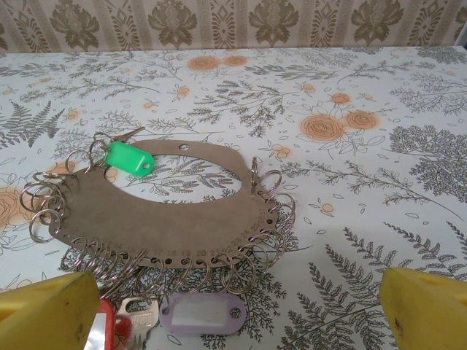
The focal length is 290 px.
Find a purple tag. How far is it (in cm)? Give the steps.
Pixel: (201, 315)
Edge pixels: (159, 314), (246, 314)
Span in pixels = 246 - 159 = 87 px
Physical span ≈ 5.0 cm
Distance from the camera = focal length * physical span / span in pixels = 290 * 5.0 / 87 = 16.7 cm
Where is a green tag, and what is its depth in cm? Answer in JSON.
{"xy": [128, 158], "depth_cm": 23.6}
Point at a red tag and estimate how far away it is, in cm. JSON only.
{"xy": [104, 329], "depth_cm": 15.4}
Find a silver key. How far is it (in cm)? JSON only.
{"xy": [139, 321], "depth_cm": 16.0}
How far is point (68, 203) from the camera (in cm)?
21.7
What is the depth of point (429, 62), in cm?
34.9
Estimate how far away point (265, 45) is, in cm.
42.4
